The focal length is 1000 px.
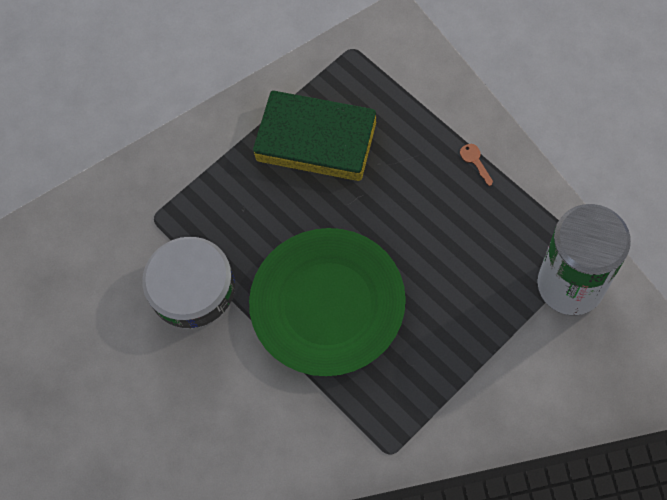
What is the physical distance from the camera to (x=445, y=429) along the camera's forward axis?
3.038 feet

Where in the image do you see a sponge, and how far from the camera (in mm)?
(315, 135), 1020 mm

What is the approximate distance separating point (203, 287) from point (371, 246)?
0.551 ft

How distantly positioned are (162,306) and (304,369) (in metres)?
0.147

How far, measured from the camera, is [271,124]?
3.373 feet

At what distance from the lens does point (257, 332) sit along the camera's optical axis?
3.135ft

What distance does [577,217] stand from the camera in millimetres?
864

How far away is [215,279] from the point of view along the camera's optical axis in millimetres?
956

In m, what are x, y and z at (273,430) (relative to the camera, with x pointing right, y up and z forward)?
(-0.056, -0.169, 0.936)

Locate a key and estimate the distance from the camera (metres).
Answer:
(474, 159), 1.024 metres

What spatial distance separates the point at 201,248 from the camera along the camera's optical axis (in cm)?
96.9

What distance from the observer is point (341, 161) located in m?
1.007

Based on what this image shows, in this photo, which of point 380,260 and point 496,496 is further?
point 380,260

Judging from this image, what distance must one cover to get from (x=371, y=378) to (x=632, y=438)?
0.808 feet

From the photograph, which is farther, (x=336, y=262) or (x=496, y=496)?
(x=336, y=262)

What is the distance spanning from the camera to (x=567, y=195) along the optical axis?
100.8 cm

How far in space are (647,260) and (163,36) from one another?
3.705ft

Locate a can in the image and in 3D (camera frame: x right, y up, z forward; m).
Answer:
(188, 282), at (-0.138, -0.031, 0.957)

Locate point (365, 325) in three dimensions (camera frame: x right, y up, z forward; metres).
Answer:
(0.031, -0.073, 0.962)
